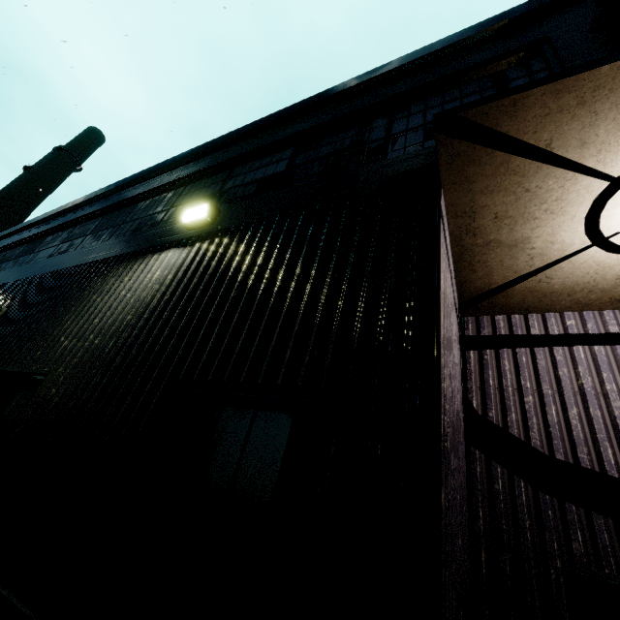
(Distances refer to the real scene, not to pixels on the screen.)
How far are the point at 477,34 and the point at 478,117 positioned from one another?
8.80 ft

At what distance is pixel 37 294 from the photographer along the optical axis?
5363 millimetres

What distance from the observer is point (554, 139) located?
2.14 m

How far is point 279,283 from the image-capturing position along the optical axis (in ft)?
8.86

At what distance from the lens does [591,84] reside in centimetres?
187

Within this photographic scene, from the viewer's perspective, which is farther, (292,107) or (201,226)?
(292,107)

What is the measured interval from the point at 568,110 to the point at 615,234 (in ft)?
4.16

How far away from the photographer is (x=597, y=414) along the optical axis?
2.85 m

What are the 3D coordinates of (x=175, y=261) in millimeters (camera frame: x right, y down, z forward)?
(-1658, -604, 3830)

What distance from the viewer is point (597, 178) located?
2281 mm

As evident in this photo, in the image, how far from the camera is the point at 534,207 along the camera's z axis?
8.43 ft

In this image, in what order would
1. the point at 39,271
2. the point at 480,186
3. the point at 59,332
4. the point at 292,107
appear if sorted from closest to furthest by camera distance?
the point at 480,186 → the point at 59,332 → the point at 292,107 → the point at 39,271

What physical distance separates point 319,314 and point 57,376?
3.12 meters

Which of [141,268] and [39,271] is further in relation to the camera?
[39,271]

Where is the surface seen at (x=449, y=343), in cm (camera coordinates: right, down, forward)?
(104, 25, 231)

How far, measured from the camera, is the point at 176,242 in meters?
4.14

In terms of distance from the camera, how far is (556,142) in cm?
215

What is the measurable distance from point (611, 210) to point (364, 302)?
7.04 ft

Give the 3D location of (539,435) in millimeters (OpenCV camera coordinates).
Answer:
(2171, 1189, 2938)

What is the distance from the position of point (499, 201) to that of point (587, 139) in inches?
24.9

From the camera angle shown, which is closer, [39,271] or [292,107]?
[292,107]

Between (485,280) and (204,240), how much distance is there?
3275mm

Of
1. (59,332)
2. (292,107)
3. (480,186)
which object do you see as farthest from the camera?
(292,107)
